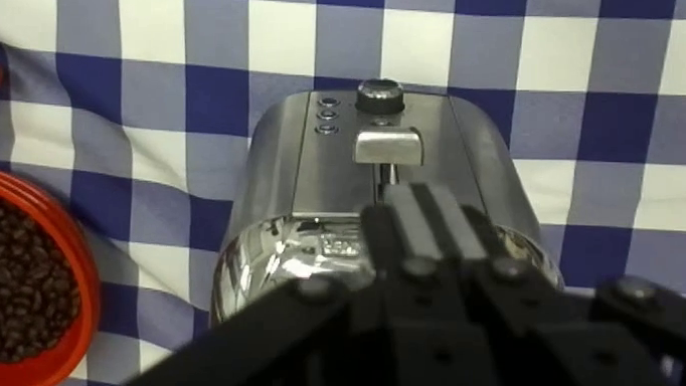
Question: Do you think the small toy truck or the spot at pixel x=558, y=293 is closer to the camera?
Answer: I can't tell, because I don't see any small toy truck.

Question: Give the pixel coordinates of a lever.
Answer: x=387, y=145

